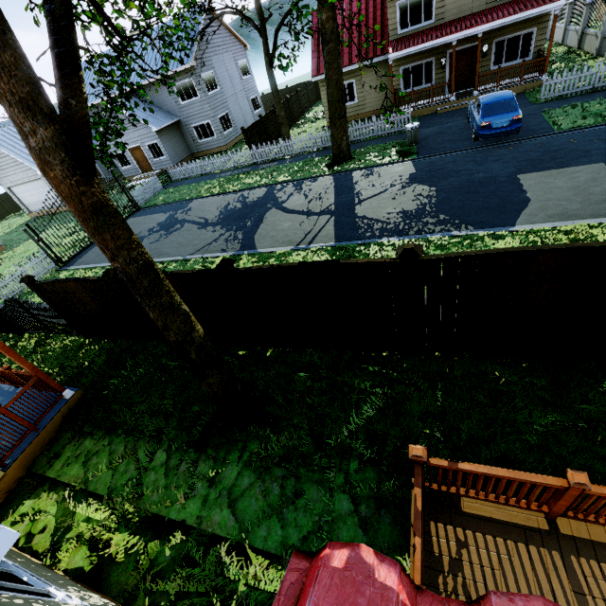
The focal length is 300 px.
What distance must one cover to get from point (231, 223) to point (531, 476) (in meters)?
14.1

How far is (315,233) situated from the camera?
1161 centimetres

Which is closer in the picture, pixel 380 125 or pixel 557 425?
pixel 557 425

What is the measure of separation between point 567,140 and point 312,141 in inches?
565

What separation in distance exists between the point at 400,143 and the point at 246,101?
2086 centimetres

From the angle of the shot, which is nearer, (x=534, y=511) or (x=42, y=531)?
(x=534, y=511)

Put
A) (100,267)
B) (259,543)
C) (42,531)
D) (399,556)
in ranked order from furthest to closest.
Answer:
1. (100,267)
2. (42,531)
3. (259,543)
4. (399,556)

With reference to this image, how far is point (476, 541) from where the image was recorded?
3295 mm

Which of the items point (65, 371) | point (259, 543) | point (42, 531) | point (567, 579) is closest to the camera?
point (567, 579)

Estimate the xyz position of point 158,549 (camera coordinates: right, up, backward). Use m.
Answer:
(-2.32, -3.97, -4.88)

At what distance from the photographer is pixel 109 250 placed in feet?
12.4

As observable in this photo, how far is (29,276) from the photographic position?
844cm

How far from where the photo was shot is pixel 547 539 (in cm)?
316

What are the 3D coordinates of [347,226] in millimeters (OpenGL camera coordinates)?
(1679, 2846, -11312)

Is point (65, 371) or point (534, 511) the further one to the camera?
point (65, 371)

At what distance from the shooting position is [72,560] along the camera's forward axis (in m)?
5.04

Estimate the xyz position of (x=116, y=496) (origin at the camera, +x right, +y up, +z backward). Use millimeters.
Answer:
(-3447, -3587, -5613)

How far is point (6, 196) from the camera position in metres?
32.6

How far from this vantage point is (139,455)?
20.2 ft

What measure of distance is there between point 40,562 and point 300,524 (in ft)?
14.7

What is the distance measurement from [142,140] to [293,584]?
3134 centimetres

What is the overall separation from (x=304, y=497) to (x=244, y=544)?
1.16 m

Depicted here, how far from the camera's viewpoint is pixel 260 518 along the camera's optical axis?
467 cm
